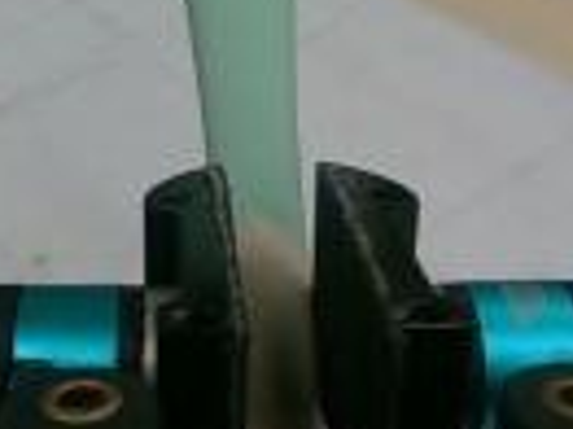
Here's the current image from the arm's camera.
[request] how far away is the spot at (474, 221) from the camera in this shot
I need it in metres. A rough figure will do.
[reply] around 0.39 metres
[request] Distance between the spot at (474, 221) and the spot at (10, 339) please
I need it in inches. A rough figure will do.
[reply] around 13 inches
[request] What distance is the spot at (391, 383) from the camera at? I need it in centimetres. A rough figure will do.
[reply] around 8 centimetres
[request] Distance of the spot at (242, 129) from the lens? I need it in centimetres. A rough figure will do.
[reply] around 11 centimetres
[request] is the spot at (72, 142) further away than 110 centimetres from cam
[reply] no
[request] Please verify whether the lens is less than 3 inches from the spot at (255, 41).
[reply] no
